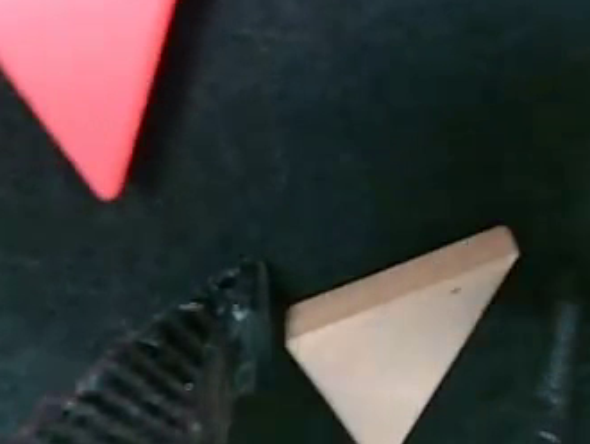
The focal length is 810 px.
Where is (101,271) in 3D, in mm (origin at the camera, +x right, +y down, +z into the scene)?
(-28, 7, 121)

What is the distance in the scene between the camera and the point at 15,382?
0.134 m

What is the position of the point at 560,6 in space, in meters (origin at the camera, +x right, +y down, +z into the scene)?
(0.032, -0.026, 0.096)

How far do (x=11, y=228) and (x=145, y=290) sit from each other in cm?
2.1

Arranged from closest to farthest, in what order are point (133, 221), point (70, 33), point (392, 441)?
1. point (70, 33)
2. point (133, 221)
3. point (392, 441)

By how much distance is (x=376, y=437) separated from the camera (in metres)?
0.139

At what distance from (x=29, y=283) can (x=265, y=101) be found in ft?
0.153

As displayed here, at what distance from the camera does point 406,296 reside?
4.61 inches

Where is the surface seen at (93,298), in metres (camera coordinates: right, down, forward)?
(-0.030, 0.011, 0.124)

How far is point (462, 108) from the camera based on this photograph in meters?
0.105

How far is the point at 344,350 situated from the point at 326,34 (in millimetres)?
49

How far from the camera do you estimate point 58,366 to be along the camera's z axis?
13.2 centimetres

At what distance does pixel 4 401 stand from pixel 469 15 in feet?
0.316

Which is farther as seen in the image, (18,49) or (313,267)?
(313,267)

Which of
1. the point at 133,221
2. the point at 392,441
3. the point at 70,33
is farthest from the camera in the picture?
the point at 392,441

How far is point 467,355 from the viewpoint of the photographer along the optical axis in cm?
13.1

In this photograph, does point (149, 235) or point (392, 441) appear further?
point (392, 441)

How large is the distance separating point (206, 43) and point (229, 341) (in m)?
0.040

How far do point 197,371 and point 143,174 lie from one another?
1.08 inches

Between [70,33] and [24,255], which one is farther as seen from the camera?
[24,255]

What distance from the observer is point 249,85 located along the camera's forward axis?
0.103 metres

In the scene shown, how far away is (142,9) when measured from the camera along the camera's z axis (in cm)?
8.9

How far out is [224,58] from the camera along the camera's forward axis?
10.1 centimetres
